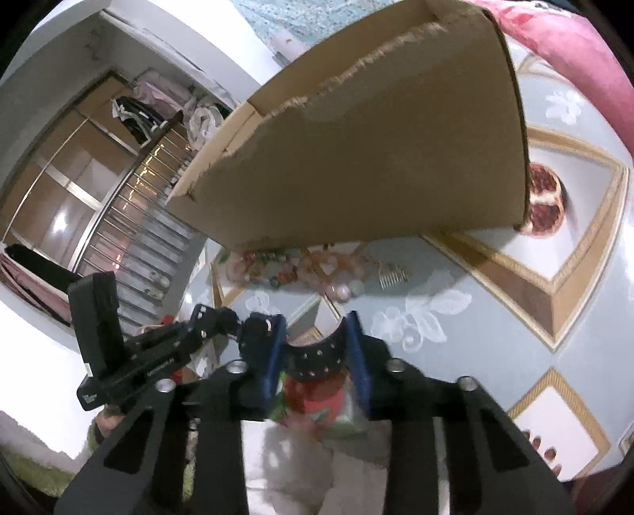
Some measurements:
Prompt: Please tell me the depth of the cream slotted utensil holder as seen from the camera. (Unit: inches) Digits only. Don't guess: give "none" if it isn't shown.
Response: none

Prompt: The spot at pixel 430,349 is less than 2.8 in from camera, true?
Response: nope

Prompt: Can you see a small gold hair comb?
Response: yep

